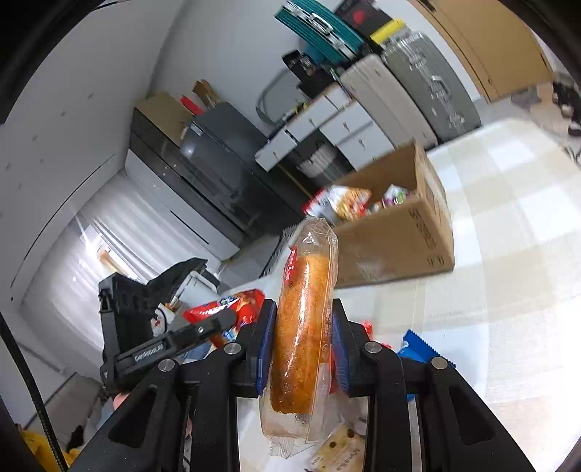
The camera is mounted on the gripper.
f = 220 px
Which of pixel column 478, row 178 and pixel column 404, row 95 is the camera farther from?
pixel column 404, row 95

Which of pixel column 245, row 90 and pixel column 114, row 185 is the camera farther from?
pixel column 114, row 185

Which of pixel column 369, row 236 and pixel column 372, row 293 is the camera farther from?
pixel column 372, row 293

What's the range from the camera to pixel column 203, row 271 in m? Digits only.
2.01

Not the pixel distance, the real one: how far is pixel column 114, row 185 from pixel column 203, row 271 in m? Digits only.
3.09

